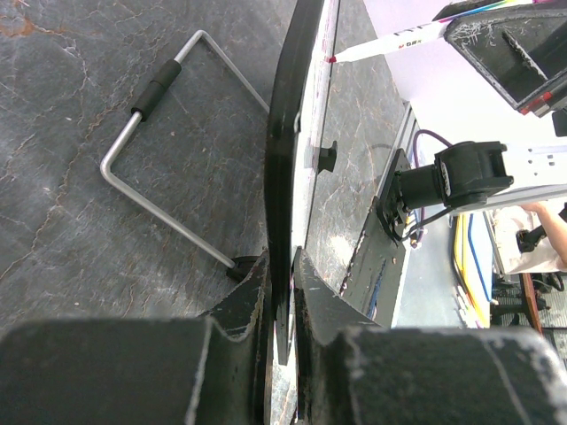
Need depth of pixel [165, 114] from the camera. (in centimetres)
About 22.3 cm.
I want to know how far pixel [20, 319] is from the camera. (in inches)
The camera is 5.6 in from pixel [20, 319].
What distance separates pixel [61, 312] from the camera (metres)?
0.155 m or so.
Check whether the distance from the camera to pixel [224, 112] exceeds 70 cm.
no
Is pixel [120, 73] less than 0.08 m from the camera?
no
